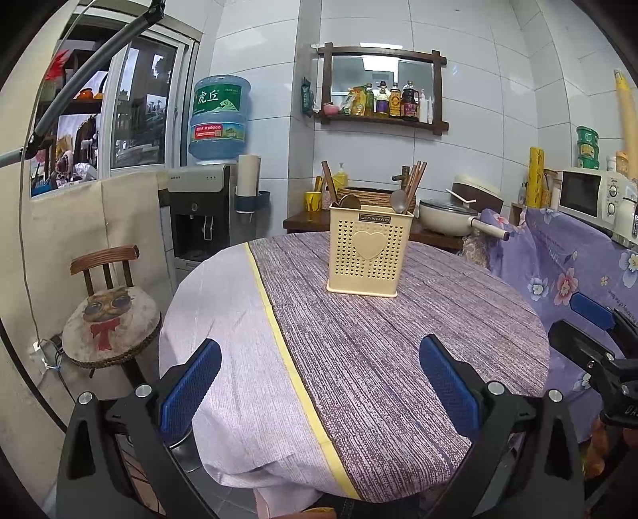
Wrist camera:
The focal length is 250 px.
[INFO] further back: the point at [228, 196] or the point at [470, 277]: The point at [228, 196]
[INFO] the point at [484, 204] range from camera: 99.2 cm
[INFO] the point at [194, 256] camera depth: 102.3 cm
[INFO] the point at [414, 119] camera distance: 106.7 cm
